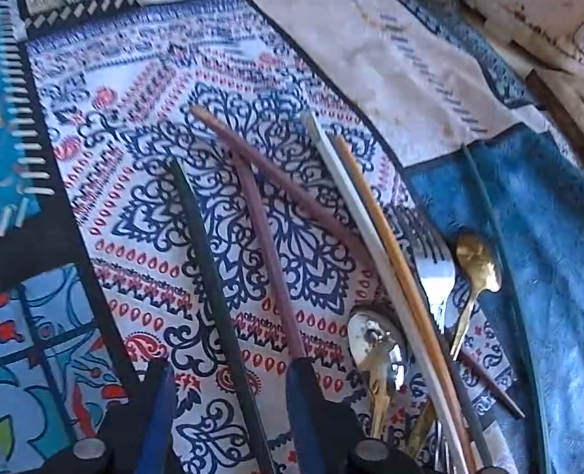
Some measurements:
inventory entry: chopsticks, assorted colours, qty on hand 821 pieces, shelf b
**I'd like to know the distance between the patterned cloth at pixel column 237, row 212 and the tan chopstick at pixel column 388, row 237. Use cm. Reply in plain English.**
Looks like 7.0 cm.

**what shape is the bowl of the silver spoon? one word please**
oval

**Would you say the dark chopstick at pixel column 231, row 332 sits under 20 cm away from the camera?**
Yes.

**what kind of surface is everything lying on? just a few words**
a patchwork of patterned fabric

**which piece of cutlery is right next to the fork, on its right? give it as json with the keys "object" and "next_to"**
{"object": "gold spoon", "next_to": "fork"}

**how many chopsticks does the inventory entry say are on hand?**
the entry lists 821 pieces on hand.

